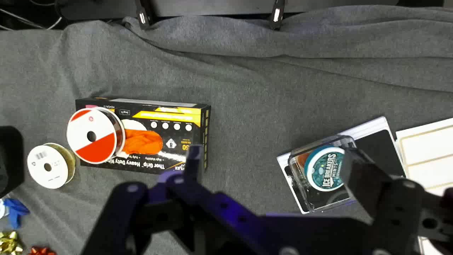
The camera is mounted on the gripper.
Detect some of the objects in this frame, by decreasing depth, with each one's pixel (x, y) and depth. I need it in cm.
1. blue ribbon: [17, 209], 63.4 cm
2. ribbon spool: [52, 165], 56.7 cm
3. ribbon spool: [96, 135], 47.1 cm
4. black and white card: [374, 137], 45.7 cm
5. round mint container: [322, 168], 42.3 cm
6. clear plastic container: [315, 166], 42.1 cm

